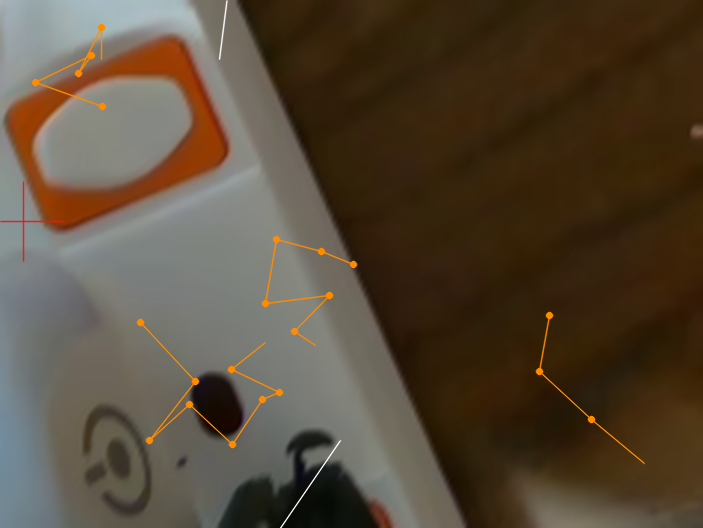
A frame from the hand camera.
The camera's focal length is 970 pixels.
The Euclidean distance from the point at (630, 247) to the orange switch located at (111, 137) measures 5.9 cm.
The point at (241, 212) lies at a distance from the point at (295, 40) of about 2.8 cm.
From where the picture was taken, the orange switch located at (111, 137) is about 10.3 cm away.
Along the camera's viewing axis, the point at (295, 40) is 12.0 cm out.
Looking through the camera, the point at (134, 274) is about 10.2 cm away.
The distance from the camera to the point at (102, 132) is 10.3 cm.
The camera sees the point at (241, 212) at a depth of 10.4 cm.
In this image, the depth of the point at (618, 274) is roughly 11.3 cm.
